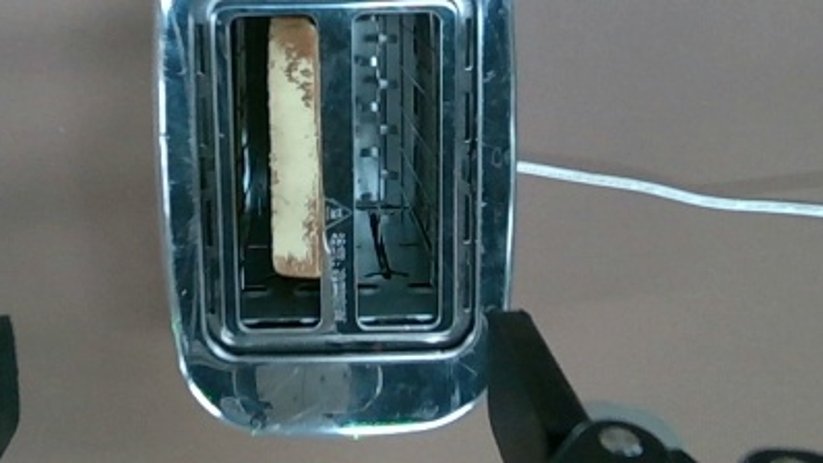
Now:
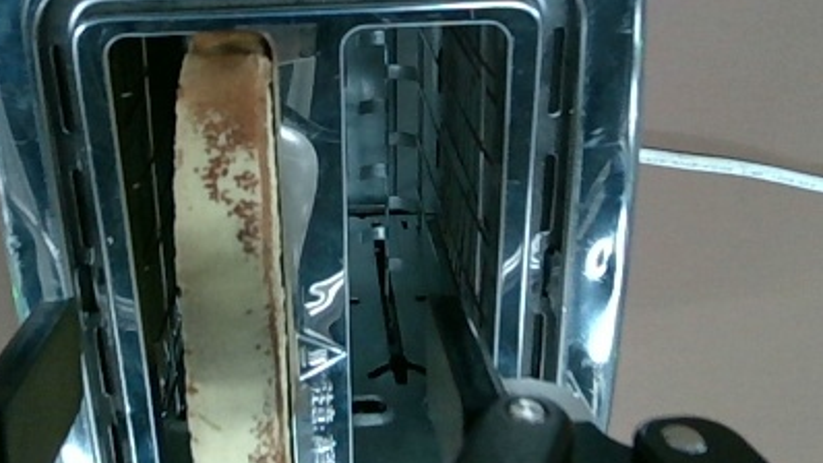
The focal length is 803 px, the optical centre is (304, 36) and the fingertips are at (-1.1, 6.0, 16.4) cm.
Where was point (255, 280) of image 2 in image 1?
[310, 120]
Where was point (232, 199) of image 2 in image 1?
[299, 81]
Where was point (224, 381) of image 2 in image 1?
[292, 174]
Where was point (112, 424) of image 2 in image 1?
[210, 267]
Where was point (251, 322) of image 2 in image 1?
[307, 142]
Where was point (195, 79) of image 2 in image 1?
[278, 30]
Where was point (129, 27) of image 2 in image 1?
[242, 11]
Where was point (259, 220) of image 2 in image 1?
[312, 91]
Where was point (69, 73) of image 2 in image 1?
[206, 39]
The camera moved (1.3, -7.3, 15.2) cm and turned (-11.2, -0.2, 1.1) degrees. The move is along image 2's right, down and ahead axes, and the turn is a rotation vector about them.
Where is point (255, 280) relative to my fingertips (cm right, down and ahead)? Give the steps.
In image 1: (310, 120)
Lens distortion: small
With the camera's turn undone = (310, 120) rotated by (11.2, 0.2, -1.1) degrees = (313, -38)
Shift in y = -38 - 280 = -318 px
Pixels from centre = -38 - 36 = -74 px
Depth = (focal length × move down - pixels from centre × move ahead) / shift = (803 × (-7.3) - (-74) × 15.2) / (-318) = (-5861.9 - (-1124.8)) / (-318) = -4737.1 / (-318) = 14.9 cm
Right of the camera = (x - centre x) × depth / focal length = (255 - 304) × 14.9 / 803 = -0.9 cm
Down from the camera = (y - centre y) × depth / focal length = (280 - 36) × 14.9 / 803 = 4.5 cm
From the fingertips = (right, down, depth) - fingertips = (-0.9, 4.5, 14.9) - (-1.1, 6.0, 16.4) = (0.2, -1.5, -1.5) cm
Between the fingers? maybe
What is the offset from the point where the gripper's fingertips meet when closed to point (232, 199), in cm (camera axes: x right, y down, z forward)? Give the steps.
In image 1: (299, 81)
Lens distortion: small
With the camera's turn undone = (299, 81) rotated by (11.2, 0.2, -1.1) degrees = (301, -77)
Shift in y = -77 - 199 = -276 px
Pixels from centre = -77 - 36 = -113 px
Depth = (focal length × move down - pixels from centre × move ahead) / shift = (803 × (-7.3) - (-113) × 15.2) / (-276) = (-5861.9 - (-1717.6)) / (-276) = -4144.3 / (-276) = 15.0 cm
Right of the camera = (x - centre x) × depth / focal length = (232 - 304) × 15.0 / 803 = -1.3 cm
Down from the camera = (y - centre y) × depth / focal length = (199 - 36) × 15.0 / 803 = 3.0 cm
From the fingertips = (right, down, depth) - fingertips = (-1.3, 3.0, 15.0) - (-1.1, 6.0, 16.4) = (-0.2, -3.0, -1.4) cm
Between the fingers? no
